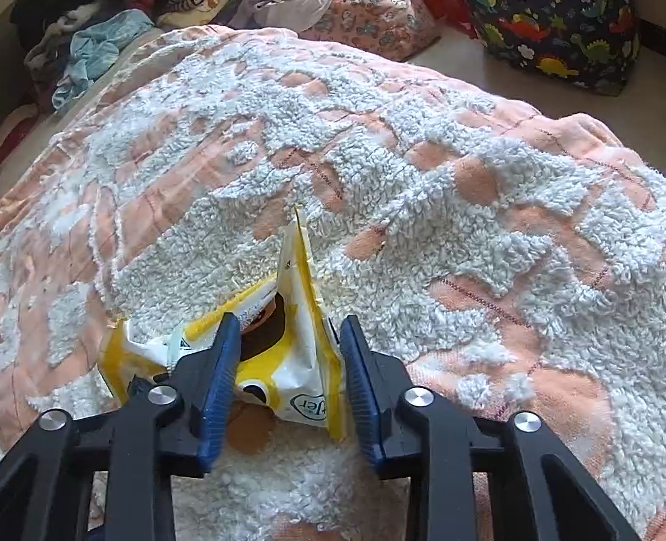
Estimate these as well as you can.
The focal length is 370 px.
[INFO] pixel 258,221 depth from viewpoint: 6.4 inches
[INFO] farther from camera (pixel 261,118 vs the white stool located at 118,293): No white stool in this image
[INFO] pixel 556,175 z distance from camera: 4.9 inches
